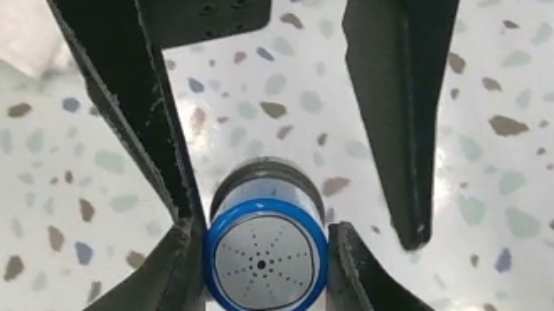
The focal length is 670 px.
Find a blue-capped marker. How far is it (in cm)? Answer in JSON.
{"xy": [268, 224], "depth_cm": 13.7}
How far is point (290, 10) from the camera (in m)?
0.511
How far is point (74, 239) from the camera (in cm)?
48.9
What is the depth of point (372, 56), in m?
0.177
